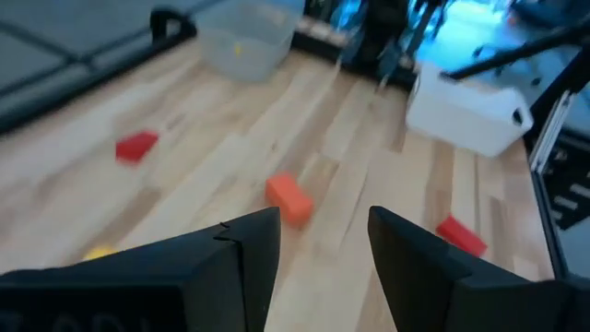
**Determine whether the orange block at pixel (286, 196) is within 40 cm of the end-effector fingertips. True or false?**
True

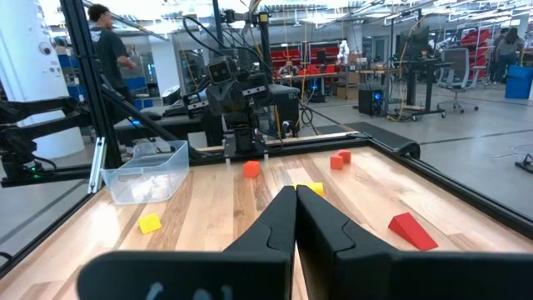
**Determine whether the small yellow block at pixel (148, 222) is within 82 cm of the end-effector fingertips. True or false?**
True

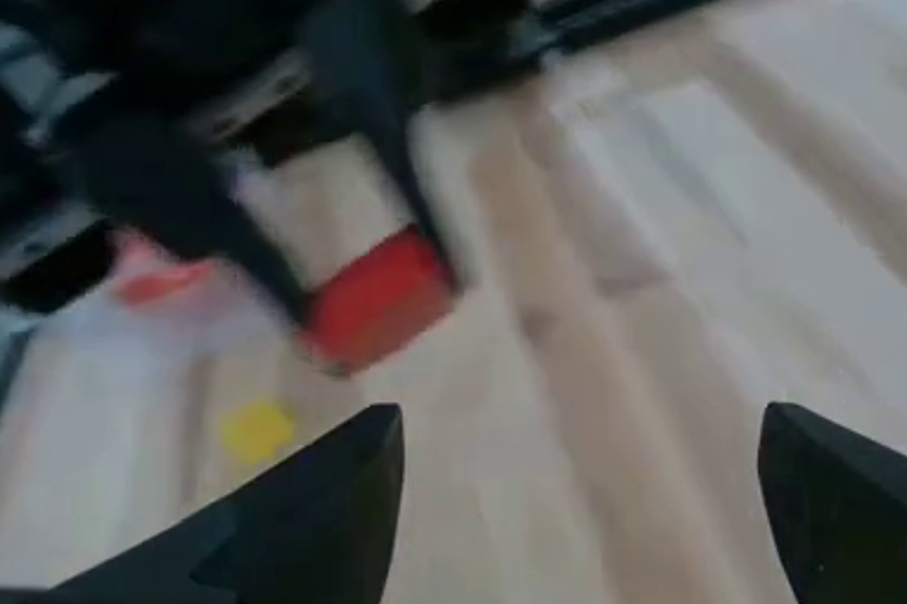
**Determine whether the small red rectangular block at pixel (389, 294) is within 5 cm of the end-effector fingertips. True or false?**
False

